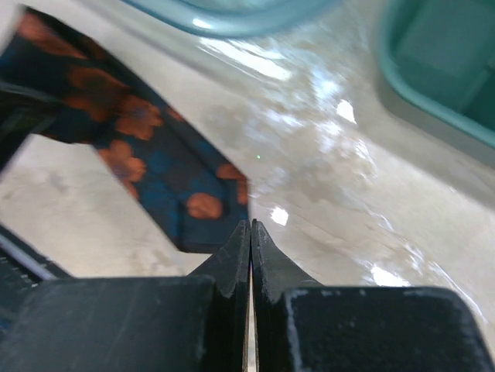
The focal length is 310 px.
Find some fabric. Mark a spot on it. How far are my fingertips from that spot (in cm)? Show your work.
Where the fingertips would meet: pixel (250, 227), depth ≈ 14.9 cm
Fabric: pixel (193, 193), depth ≈ 22.4 cm
Forward = object depth - fingertip depth = 22.4 - 14.9 = 7.5 cm
Right of the fingertips ≈ -4.3 cm
Down from the fingertips ≈ -1.6 cm
Total distance = √(forward² + right² + down²) = √(7.5² + (-4.3)² + (-1.6)²) = 8.8 cm
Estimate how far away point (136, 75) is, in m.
0.235
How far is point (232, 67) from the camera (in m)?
0.215
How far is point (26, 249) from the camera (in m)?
0.284
